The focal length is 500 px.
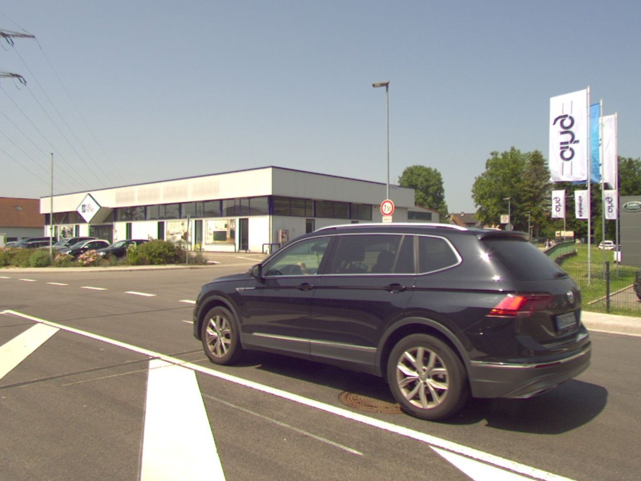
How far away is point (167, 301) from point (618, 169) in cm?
2303

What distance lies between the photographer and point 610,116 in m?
25.3

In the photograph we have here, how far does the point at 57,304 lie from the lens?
434 inches

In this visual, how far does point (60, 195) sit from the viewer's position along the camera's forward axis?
61.6 m

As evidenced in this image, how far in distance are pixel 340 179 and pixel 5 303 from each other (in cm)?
3519

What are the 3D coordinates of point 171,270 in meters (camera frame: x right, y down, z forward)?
(-7.60, 1.46, 25.55)

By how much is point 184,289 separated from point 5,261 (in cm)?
2090

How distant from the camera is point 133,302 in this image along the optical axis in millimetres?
11668

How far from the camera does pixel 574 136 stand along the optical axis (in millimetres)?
20959

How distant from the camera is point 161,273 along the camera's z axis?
74.6ft

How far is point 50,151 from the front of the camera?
95.4ft

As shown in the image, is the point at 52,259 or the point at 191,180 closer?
the point at 52,259

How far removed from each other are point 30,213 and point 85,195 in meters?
26.3

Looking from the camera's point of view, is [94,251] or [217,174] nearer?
[94,251]

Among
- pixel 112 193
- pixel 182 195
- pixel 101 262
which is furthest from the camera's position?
pixel 112 193

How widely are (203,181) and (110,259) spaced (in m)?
16.2

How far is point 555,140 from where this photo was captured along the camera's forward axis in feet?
70.2

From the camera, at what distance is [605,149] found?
25389mm

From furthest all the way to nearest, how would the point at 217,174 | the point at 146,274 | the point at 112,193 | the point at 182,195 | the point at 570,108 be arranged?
the point at 112,193 > the point at 182,195 > the point at 217,174 > the point at 146,274 > the point at 570,108

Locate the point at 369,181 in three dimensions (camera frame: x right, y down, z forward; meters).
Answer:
(4.61, -5.51, 47.99)

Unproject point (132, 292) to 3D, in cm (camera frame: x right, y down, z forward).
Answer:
(-526, 141, 1393)

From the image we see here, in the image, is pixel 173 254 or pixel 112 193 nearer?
pixel 173 254

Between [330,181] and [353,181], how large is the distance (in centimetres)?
335
